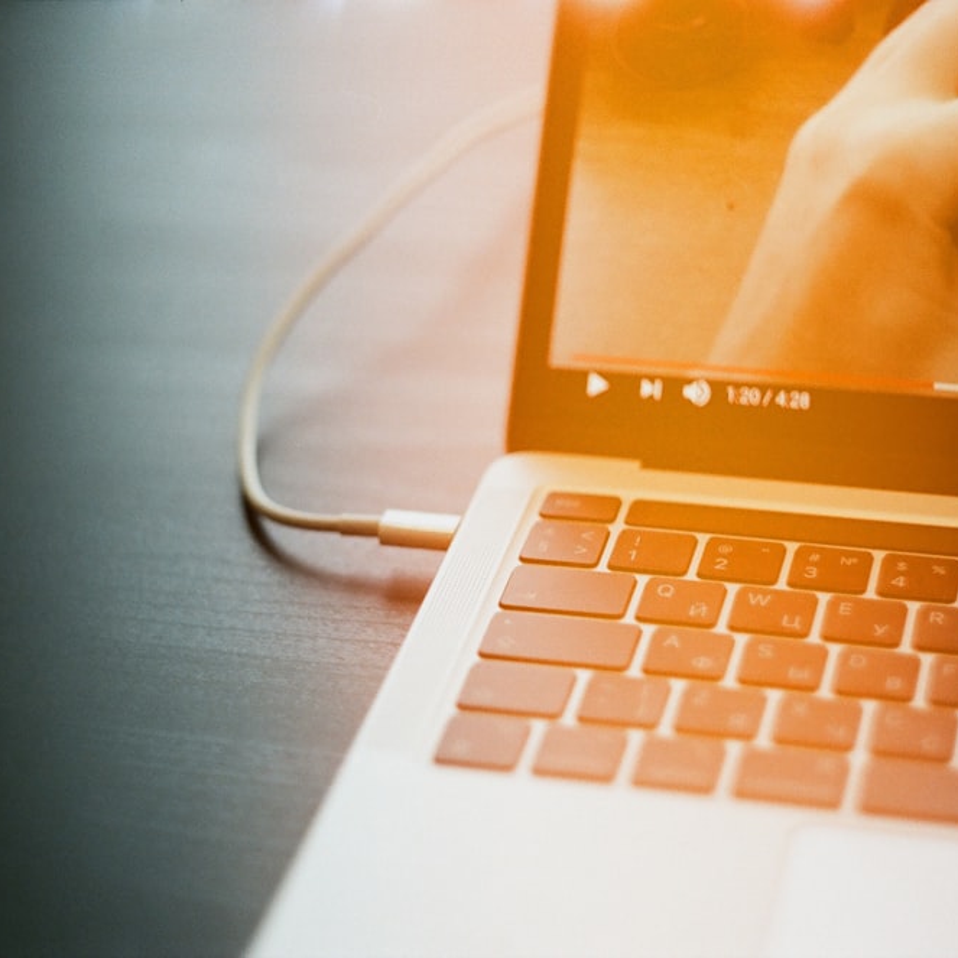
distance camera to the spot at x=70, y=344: 19.6 inches
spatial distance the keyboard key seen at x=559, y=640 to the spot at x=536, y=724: 0.9 inches
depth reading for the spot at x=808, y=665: 13.9 inches
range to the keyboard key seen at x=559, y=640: 14.3 inches
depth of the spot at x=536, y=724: 13.7 inches
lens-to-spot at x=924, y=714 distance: 13.5 inches
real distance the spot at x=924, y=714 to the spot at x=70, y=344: 10.2 inches
